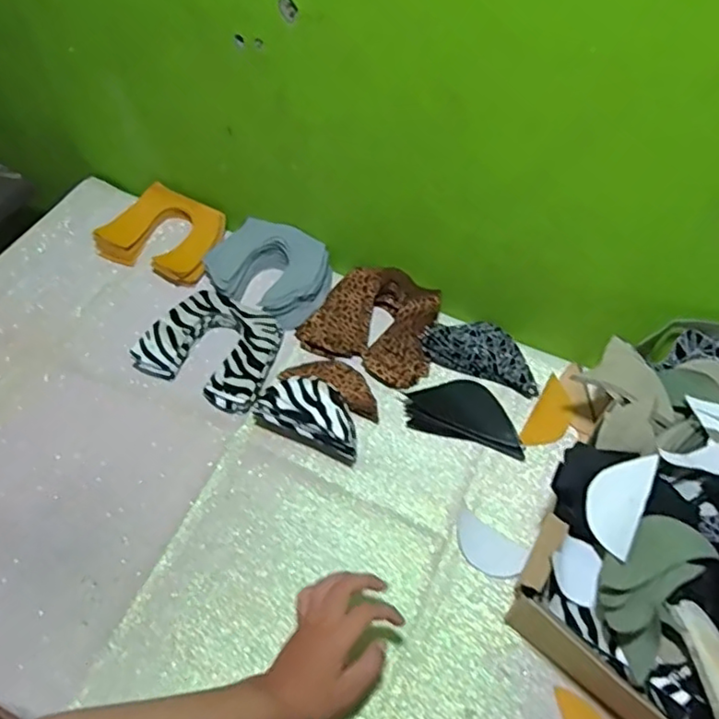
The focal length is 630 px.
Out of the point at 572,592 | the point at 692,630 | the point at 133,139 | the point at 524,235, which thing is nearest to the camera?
the point at 692,630

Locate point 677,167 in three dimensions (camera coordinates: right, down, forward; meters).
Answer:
(0.279, -0.169, 0.551)

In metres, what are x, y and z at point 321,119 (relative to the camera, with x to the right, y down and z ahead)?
(-0.042, -0.266, 0.696)

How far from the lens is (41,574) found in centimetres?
61.7

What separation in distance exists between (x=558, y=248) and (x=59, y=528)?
0.604 metres

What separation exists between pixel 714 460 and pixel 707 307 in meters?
0.159

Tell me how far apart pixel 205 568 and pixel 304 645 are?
0.162m

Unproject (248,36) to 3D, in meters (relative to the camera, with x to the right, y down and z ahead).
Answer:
(-0.112, -0.326, 0.635)

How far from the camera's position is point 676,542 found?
0.503 meters

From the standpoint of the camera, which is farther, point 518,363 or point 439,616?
point 518,363

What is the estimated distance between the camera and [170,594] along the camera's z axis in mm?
615

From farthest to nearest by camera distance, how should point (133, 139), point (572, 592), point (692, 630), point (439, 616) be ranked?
point (133, 139) → point (439, 616) → point (572, 592) → point (692, 630)

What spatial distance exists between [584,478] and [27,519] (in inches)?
21.87

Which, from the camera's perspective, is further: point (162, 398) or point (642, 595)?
point (162, 398)

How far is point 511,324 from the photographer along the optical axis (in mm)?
808

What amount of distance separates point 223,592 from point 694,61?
622 mm

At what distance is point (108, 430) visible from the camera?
71.1cm

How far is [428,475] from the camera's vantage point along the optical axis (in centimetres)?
70.0

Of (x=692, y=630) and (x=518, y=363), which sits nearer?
(x=692, y=630)

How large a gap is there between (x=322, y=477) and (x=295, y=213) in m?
0.356

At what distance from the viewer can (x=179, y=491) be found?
674 mm

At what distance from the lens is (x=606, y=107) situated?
549 millimetres

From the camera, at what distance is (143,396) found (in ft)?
2.412
